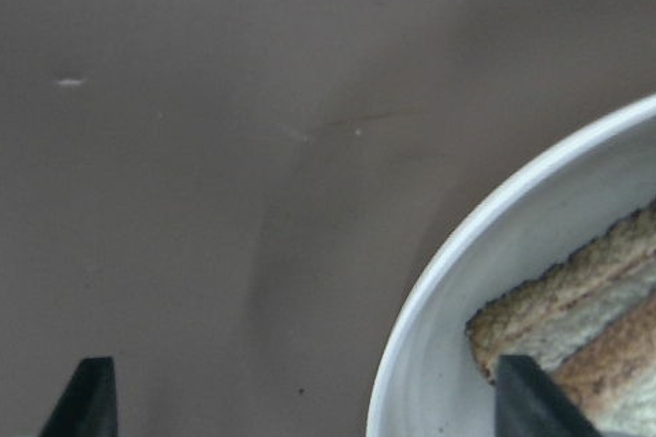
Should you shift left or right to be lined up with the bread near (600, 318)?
Looks like right.
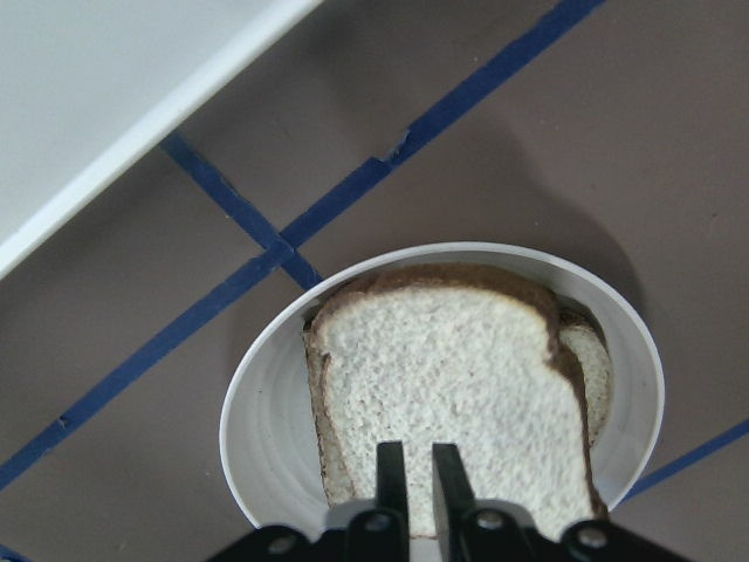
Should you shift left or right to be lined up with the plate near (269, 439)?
Looks like left.
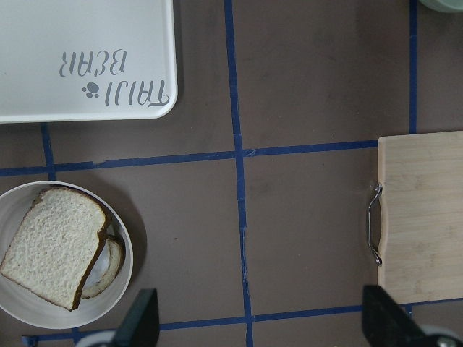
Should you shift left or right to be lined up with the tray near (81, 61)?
Looks like left.
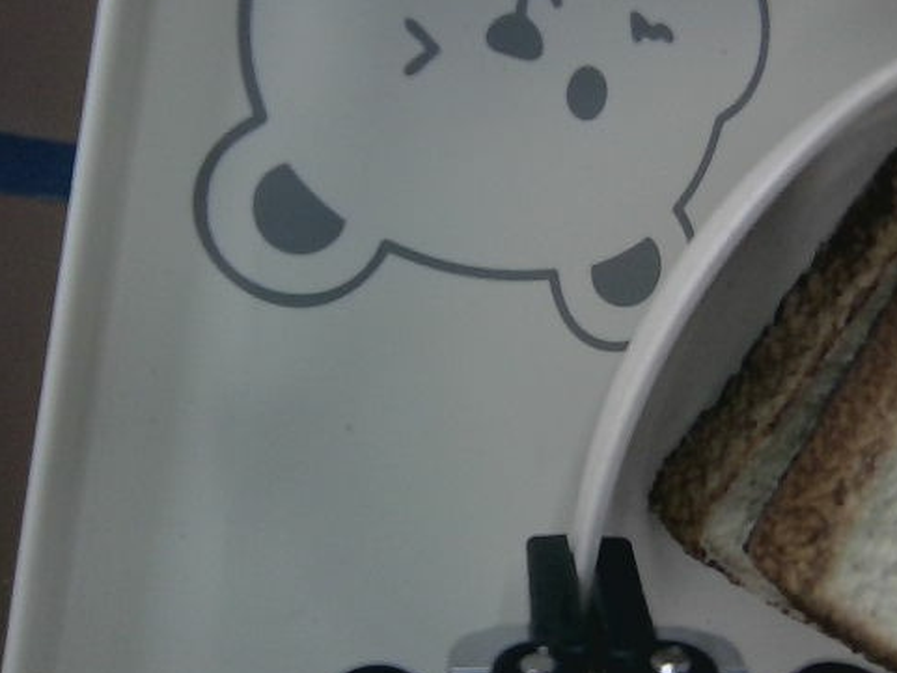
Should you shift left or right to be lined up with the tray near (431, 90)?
Looks like left.
